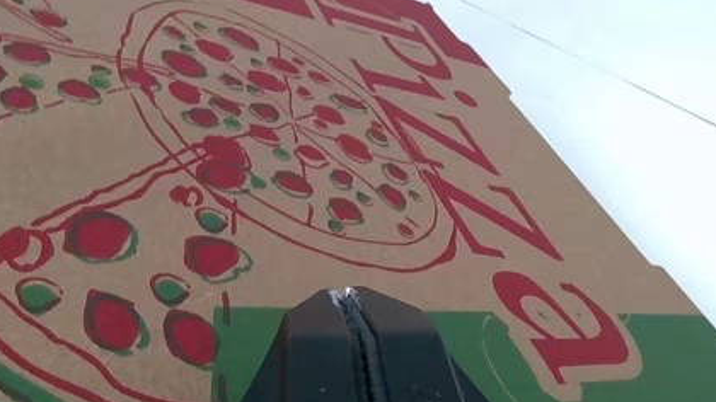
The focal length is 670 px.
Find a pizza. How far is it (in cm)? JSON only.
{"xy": [300, 150], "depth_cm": 15.7}
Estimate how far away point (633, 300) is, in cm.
16.4
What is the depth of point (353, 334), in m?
0.079
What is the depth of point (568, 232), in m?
0.175
